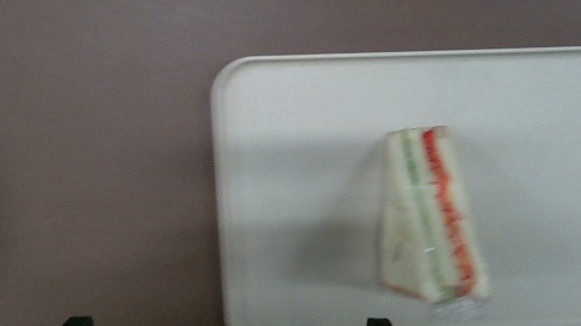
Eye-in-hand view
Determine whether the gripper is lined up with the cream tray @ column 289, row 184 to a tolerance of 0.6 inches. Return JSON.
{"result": false}
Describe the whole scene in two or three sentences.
A wrapped, wedge-shaped sandwich with red and green filling layers sits on a pale, off-white tray with a rounded corner. The tray rests on a plain brownish surface, and the picture is slightly blurry.
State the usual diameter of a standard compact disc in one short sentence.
A standard compact disc is 12 centimetres across.
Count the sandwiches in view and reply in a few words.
One sandwich.
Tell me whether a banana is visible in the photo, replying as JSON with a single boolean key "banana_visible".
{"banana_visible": false}
